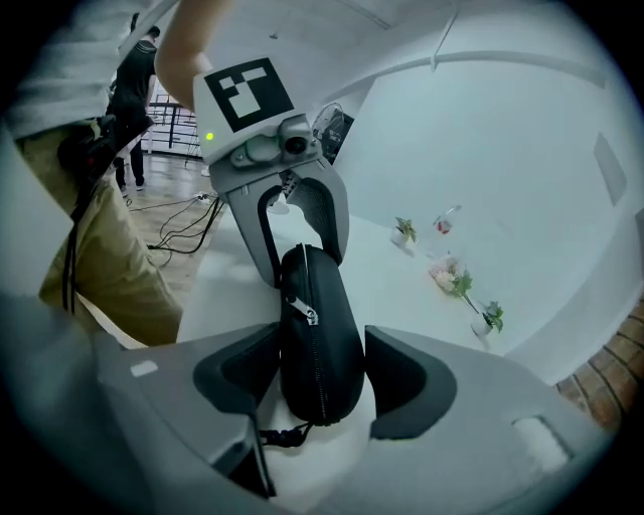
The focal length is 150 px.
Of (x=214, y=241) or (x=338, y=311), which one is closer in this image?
(x=338, y=311)

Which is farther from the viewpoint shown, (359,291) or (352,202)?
(352,202)

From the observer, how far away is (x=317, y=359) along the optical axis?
88 mm

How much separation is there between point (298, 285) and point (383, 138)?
157.2 centimetres

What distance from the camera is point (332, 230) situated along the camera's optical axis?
0.154m

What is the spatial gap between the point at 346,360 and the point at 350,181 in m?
1.708

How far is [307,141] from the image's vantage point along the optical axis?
0.339 feet

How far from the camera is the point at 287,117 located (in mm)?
87

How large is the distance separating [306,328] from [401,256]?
394mm

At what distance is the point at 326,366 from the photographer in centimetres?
8.6

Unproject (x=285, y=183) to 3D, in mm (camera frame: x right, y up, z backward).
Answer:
(-38, 68, -144)

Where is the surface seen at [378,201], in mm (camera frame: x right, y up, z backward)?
(445, 392, -1134)

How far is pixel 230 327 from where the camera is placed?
4.71 inches

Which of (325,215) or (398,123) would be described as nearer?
(325,215)

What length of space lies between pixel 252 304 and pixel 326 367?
100mm

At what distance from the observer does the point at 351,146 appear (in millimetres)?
1623

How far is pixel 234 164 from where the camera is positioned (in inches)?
3.86

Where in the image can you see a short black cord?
[277, 437]
